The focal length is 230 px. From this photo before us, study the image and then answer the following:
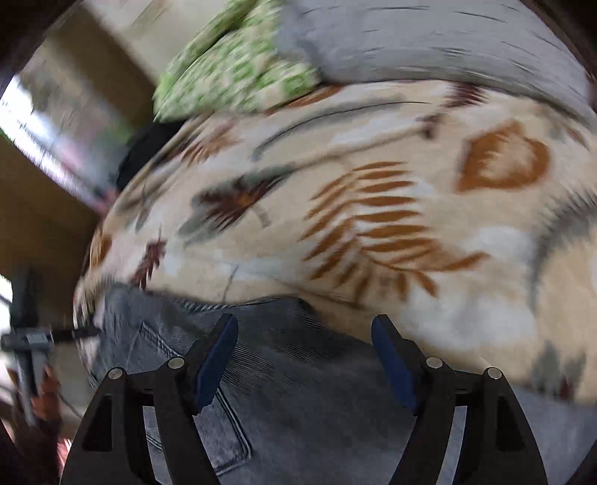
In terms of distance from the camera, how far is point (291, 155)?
0.243 m

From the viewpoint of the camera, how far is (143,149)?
445mm

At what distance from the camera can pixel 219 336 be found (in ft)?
0.296

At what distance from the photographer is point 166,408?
0.049 metres

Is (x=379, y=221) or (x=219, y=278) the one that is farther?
(x=219, y=278)

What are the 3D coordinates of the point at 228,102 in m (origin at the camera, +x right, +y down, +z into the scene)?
(-0.140, -0.291, 0.349)

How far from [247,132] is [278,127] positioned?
0.061 metres

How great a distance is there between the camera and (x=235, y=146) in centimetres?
30.9

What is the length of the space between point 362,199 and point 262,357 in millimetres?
141

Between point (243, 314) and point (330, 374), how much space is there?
0.218 ft

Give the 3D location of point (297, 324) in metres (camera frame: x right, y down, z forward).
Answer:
(-0.003, 0.039, 0.126)

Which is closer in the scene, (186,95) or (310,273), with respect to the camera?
(310,273)

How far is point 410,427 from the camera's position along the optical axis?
0.077 meters

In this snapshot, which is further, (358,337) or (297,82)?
(297,82)

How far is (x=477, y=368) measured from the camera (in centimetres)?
9.1

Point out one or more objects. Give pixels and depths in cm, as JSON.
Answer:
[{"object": "pants", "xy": [298, 391], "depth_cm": 10.3}]

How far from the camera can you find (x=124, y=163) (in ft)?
1.536

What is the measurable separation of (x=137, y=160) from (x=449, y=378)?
26.75 inches
